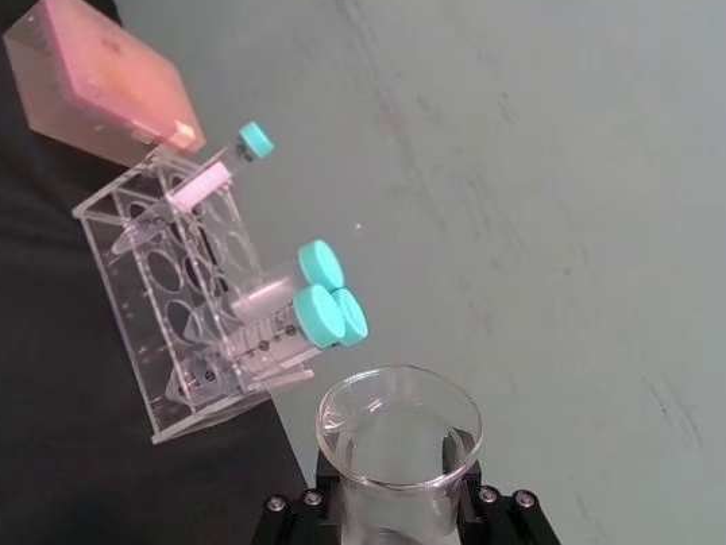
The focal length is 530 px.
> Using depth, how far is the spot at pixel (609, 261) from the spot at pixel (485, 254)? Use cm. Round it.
14
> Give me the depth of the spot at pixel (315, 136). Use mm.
748
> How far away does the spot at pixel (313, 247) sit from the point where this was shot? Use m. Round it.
0.32
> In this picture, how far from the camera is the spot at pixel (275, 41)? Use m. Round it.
0.78
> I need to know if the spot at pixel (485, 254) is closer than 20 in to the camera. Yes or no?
no
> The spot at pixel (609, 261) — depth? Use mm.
615
